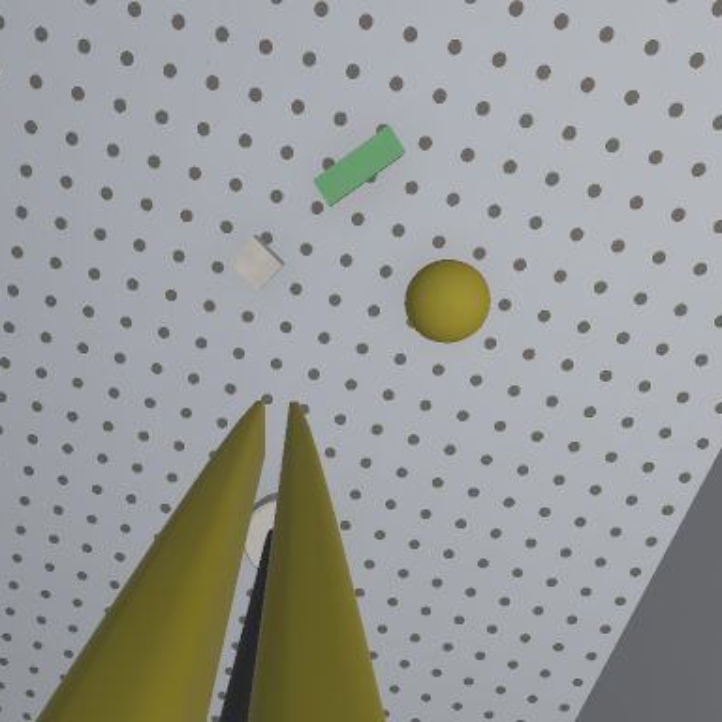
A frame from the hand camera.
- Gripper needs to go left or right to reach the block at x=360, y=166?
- right
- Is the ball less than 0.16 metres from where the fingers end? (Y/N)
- N
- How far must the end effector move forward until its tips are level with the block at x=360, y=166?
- 0.290 metres
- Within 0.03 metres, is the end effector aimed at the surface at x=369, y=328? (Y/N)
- N
